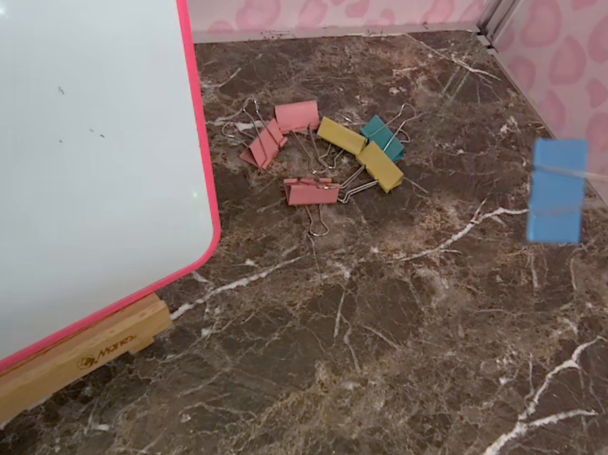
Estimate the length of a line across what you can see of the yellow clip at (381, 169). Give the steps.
Actual span ~ 5.2 cm
Edge pixels: (364, 148), (396, 186)
Apparent span = sqrt((396 - 364)**2 + (186 - 148)**2) = 50 px
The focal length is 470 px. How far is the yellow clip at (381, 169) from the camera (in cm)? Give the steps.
Depth = focal length * actual span / apparent span = 470 * 5.2 / 50 = 48.9 cm
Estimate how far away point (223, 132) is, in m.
0.472
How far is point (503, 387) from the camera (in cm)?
42.7
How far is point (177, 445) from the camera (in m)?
0.325
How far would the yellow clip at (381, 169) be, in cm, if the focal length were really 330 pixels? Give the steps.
Depth = focal length * actual span / apparent span = 330 * 5.2 / 50 = 34.3 cm
